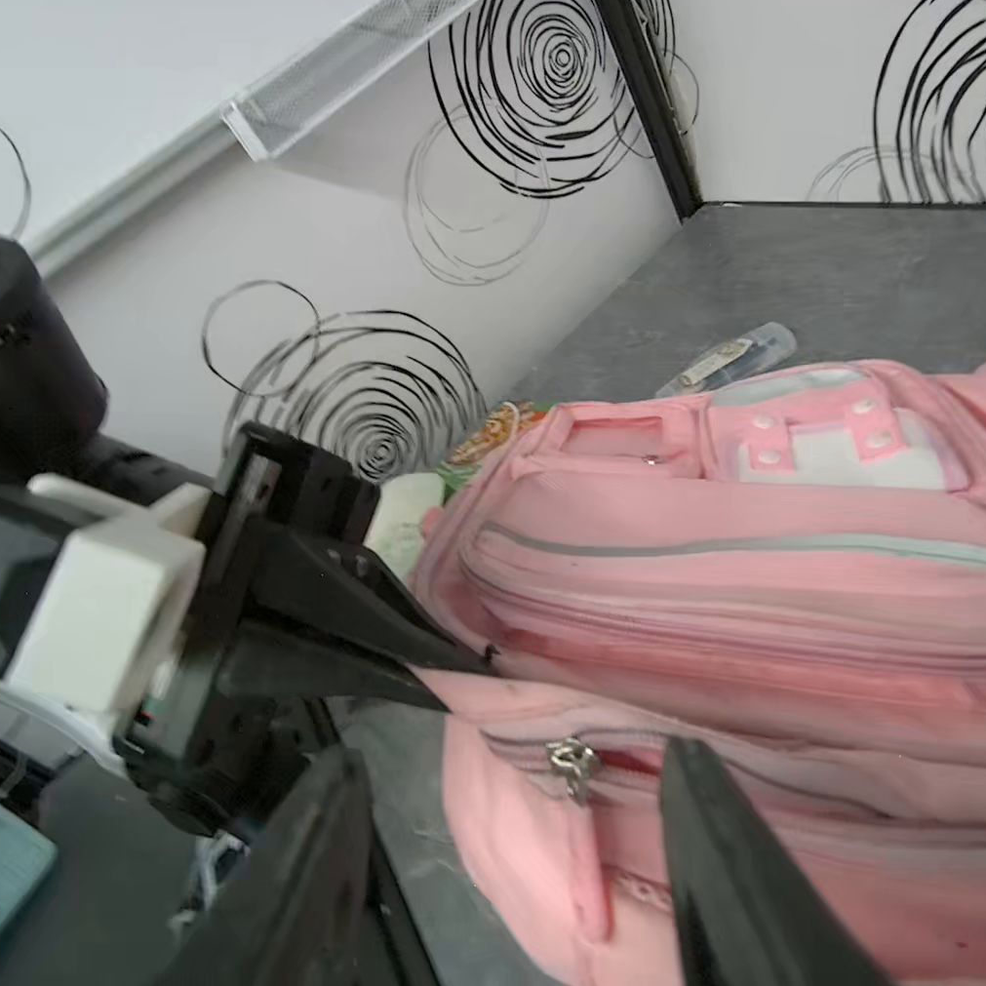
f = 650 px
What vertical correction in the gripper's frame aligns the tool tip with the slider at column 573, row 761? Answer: down: 6.8 centimetres
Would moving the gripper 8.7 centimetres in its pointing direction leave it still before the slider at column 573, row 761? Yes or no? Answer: no
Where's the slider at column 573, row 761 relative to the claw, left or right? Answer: right
